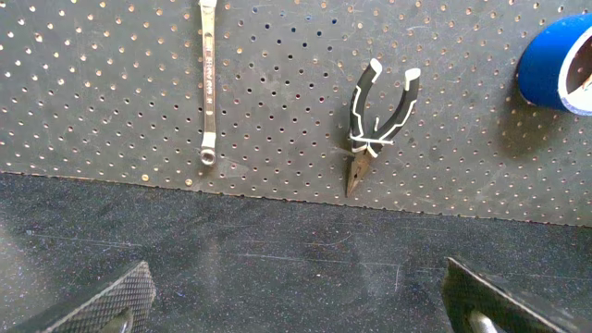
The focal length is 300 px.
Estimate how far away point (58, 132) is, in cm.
33.5
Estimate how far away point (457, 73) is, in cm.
31.6
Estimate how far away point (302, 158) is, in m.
0.353
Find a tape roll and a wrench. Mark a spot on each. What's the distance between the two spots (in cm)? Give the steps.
Tape roll: at (560, 65), depth ≈ 27.3 cm
Wrench: at (208, 83), depth ≈ 30.7 cm
Difference in the image plane ≈ 33.1 cm
Depth difference = 30.7 - 27.3 = 3.4 cm
Straight-line distance = sqrt(difference in the image plane^2 + depth difference^2) = sqrt(33.1^2 + 3.4^2) = 33.3 cm
